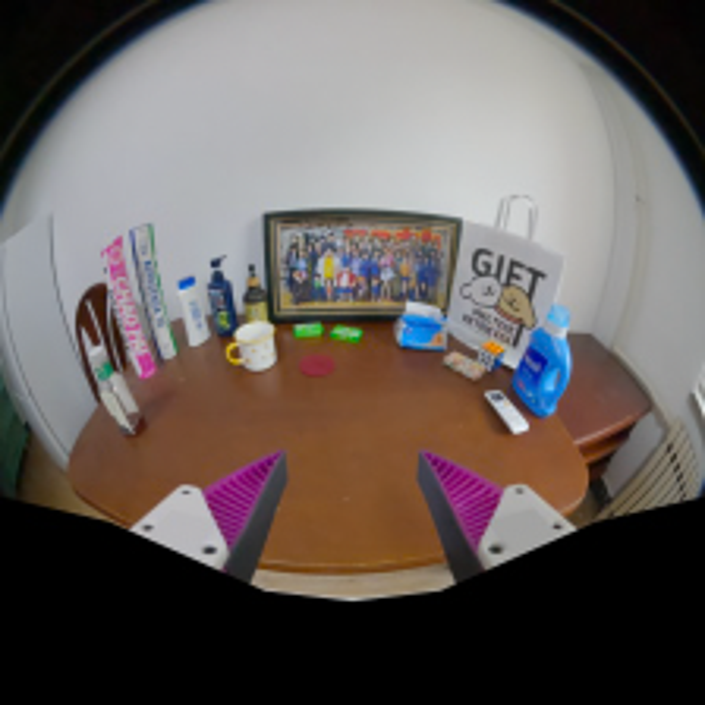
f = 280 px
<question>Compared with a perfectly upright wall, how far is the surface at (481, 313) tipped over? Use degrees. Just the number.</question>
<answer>4</answer>
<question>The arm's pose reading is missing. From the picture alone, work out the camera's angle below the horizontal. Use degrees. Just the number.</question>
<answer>34</answer>
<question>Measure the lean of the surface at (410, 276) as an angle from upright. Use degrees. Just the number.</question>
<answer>11</answer>
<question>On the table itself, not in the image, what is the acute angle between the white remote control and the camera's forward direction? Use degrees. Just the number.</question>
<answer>12</answer>
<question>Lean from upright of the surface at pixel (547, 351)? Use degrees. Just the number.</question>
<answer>2</answer>
